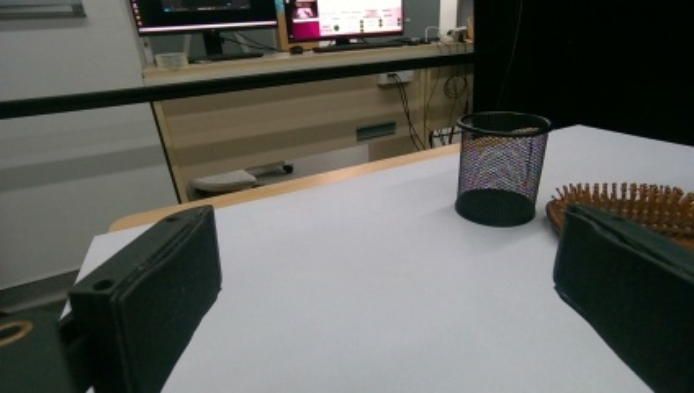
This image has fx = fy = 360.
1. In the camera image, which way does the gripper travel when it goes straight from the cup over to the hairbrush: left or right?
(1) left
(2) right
2
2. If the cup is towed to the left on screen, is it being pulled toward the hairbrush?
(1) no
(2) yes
1
